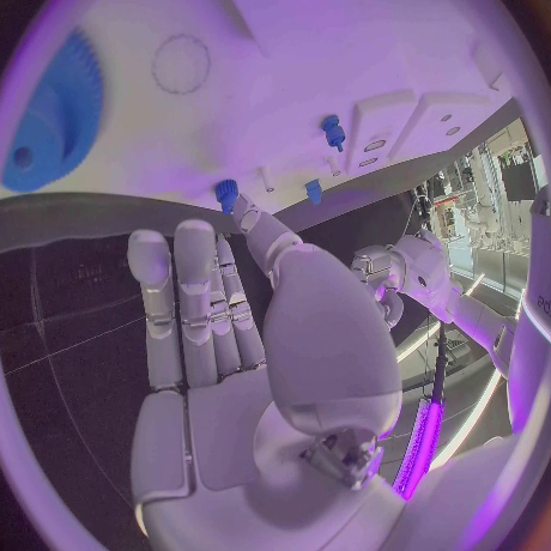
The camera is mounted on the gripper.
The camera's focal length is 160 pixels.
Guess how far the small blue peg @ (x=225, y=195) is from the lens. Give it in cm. Roughly 13.6 cm.
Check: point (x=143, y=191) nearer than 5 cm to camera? No
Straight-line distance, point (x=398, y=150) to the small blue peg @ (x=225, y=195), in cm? The distance is about 20.9 cm.
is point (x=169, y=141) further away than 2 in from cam Yes
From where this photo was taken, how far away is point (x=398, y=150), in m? Maybe 0.143 m.
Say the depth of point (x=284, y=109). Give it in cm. The camera is 8.1 cm from point (x=284, y=109).
